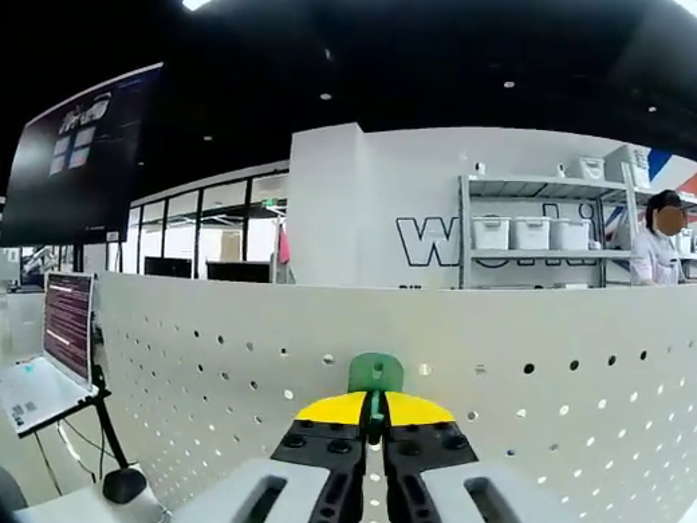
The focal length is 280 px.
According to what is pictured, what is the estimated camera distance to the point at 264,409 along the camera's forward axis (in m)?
0.154

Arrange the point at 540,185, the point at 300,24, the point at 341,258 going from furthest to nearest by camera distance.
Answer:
the point at 341,258 → the point at 540,185 → the point at 300,24

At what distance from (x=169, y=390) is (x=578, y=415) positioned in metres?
0.292

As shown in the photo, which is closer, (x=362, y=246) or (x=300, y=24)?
(x=300, y=24)

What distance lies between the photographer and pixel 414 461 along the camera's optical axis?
0.061m

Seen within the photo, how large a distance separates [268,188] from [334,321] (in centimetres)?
383.0

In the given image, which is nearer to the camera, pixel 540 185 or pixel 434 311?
pixel 434 311

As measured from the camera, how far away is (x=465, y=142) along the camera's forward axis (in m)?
2.417

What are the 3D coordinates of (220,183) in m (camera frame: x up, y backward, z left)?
(1.198, -3.959, 1.994)

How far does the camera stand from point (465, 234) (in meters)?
1.830

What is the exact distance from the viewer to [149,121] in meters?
2.309

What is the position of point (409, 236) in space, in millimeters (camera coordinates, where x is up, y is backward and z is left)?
(229, -2568, -561)

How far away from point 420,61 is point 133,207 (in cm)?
591.1

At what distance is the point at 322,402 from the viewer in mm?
93

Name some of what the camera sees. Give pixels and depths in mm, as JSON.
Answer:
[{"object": "green hook", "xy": [375, 373], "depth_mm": 117}, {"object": "pegboard", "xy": [568, 400], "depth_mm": 98}]

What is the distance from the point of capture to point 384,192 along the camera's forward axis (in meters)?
2.648

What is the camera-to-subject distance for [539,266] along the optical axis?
2.124 meters

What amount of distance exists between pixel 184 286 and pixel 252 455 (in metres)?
0.130
